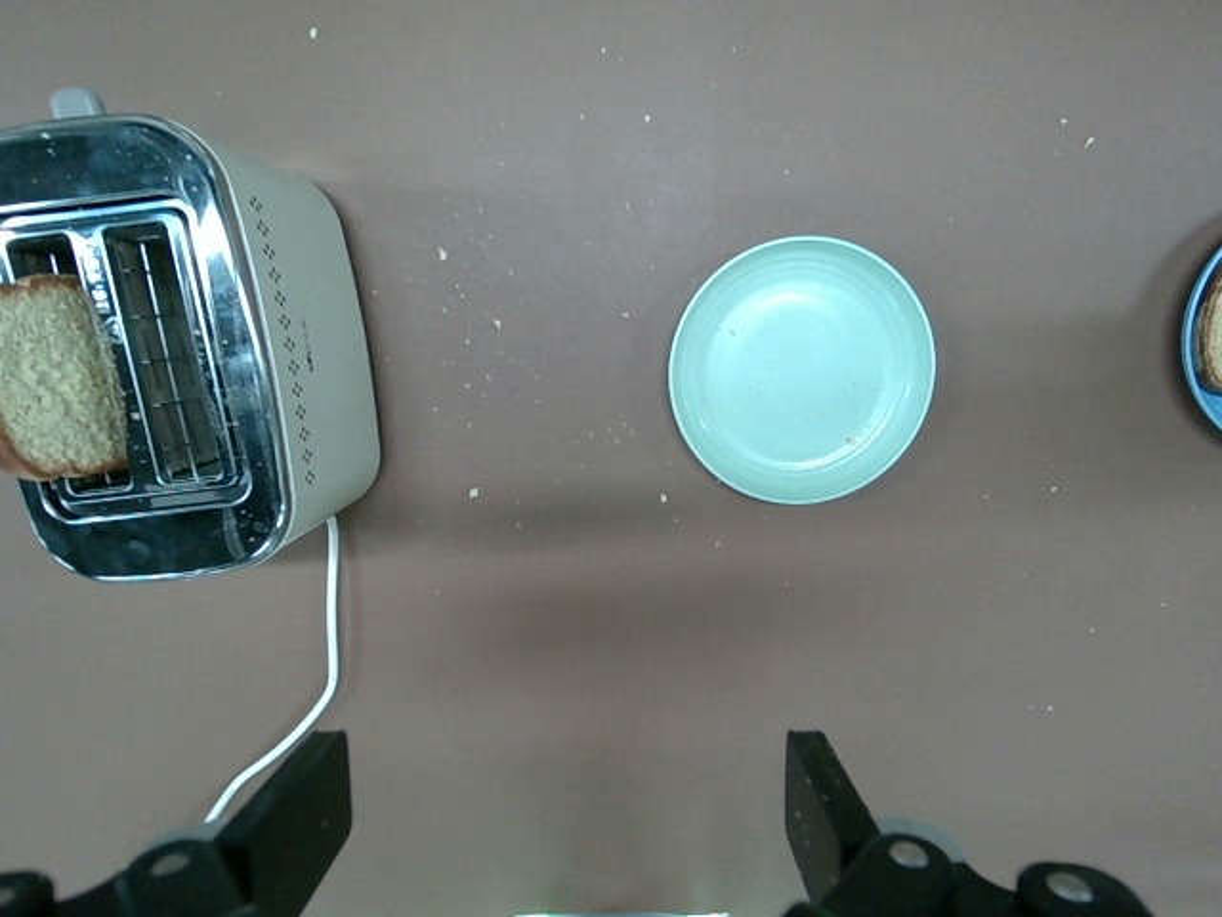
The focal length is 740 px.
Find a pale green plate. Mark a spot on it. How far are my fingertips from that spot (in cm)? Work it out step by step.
Where the fingertips would meet: pixel (570, 746), depth ≈ 16.4 cm
Pale green plate: pixel (800, 369), depth ≈ 56.7 cm
Ahead = object depth − fingertip depth = 56.7 − 16.4 = 40.3 cm
Right of the fingertips ≈ 15.1 cm
Down from the fingertips ≈ -13.6 cm
Total distance = √(ahead² + right² + down²) = √(40.3² + 15.1² + (-13.6)²) = 45.1 cm
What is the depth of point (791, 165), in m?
0.54
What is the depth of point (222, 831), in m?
0.11
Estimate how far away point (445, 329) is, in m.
0.57
